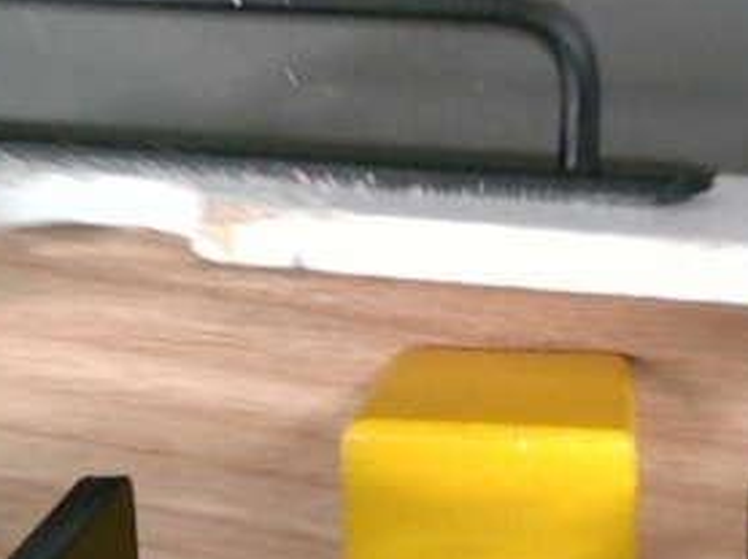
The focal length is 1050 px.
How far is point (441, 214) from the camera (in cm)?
15.2
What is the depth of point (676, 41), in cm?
31.9
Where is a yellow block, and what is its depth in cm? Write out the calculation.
Location: (492, 476)
Endpoints: (347, 524), (633, 531)
Size in pixels = √((633 - 347)² + (531 - 524)²) = 286 px
Physical size ≈ 4.6 cm
Depth = focal length × physical size / size in pixels = 1050 × 4.6 / 286 = 16.9 cm
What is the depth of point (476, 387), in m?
0.186
